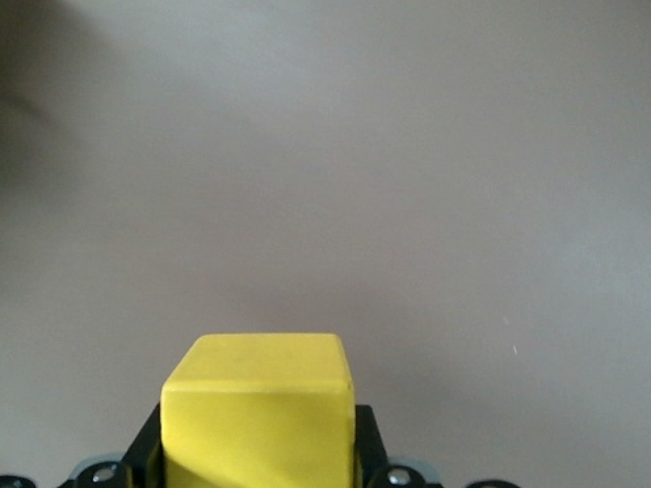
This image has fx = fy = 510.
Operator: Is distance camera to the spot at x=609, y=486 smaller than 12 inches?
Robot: no
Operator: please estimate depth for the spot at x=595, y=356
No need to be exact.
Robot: 18 inches
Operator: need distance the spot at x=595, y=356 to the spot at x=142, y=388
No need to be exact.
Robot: 17 inches
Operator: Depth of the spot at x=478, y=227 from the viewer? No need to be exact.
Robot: 18 inches
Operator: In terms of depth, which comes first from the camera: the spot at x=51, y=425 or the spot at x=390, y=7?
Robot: the spot at x=390, y=7
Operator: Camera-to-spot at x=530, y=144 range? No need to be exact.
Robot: 17 inches
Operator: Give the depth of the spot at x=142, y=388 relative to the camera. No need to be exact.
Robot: 19 inches
